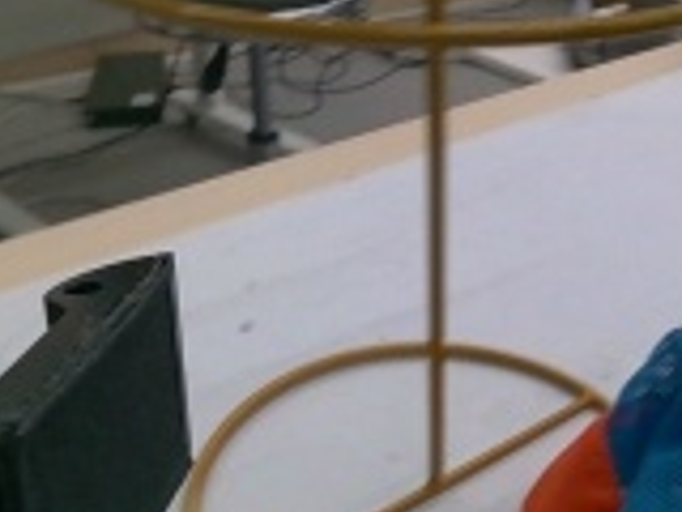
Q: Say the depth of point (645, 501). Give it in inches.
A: roughly 9.1 inches
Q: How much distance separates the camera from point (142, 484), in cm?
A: roughly 9.2 centimeters
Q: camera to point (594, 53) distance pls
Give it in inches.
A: roughly 94.2 inches
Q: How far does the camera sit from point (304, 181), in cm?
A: roughly 51.8 centimeters
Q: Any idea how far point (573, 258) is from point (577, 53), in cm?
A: roughly 209.5 centimeters
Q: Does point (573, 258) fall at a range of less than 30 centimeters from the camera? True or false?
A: false
